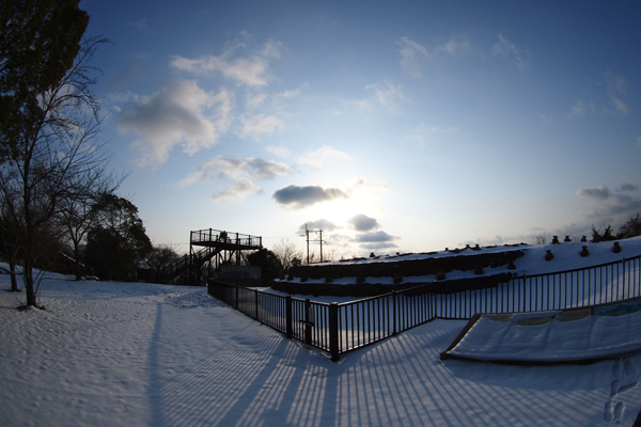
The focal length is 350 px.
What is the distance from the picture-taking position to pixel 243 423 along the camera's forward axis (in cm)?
435

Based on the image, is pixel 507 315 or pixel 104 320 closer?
pixel 507 315

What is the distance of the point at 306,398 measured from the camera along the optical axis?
5109mm

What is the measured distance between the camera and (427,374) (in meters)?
5.47

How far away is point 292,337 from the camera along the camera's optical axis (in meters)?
8.77

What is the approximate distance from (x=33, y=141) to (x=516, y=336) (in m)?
14.1

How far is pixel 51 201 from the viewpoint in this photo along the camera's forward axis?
1132cm

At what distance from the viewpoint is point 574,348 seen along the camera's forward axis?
4895mm

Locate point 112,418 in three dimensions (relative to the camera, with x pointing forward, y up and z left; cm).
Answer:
(436, -258, 261)

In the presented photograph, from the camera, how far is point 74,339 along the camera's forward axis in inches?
319

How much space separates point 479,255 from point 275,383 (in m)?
12.1

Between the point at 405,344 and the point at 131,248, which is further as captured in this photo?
the point at 131,248

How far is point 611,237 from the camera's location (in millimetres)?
15133

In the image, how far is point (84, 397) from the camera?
4926mm

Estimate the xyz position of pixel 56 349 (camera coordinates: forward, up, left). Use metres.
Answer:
(7.12, -2.79, 5.43)

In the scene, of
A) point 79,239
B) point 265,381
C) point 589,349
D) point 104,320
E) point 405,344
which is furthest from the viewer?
point 79,239

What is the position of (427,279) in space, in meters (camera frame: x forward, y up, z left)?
(15.20, -2.88, -4.70)

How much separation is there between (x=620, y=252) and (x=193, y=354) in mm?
14535

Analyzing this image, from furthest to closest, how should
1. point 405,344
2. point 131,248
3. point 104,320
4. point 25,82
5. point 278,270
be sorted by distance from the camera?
point 278,270
point 131,248
point 104,320
point 25,82
point 405,344

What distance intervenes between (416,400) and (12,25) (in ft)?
38.0

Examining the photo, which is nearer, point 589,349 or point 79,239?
point 589,349

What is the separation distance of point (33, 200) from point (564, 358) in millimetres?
14618

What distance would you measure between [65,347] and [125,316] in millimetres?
5395
